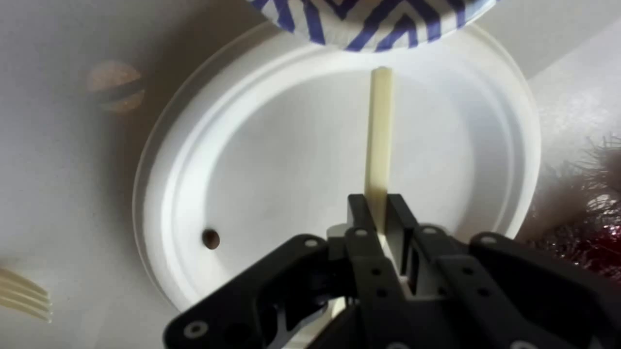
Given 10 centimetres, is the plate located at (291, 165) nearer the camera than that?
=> nope
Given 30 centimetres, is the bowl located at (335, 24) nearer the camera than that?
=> yep
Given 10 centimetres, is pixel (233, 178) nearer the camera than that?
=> nope
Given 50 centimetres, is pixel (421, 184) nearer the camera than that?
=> yep
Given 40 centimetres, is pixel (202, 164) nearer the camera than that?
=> yep
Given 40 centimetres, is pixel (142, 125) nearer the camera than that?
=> yep
